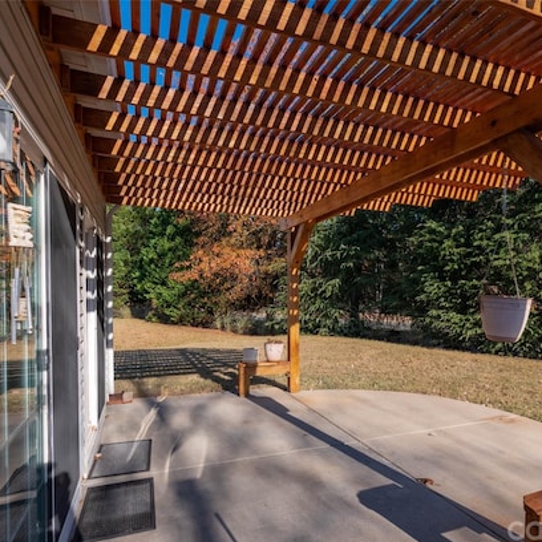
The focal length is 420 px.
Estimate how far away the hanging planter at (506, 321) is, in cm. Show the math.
Edge pixels: (480, 306), (532, 306)
Physical size: about 29.4 cm
Size in pixels = 532 - 480 = 52 px
Depth = focal length * physical size / size in pixels = 420 * 29.4 / 52 = 237.5 cm
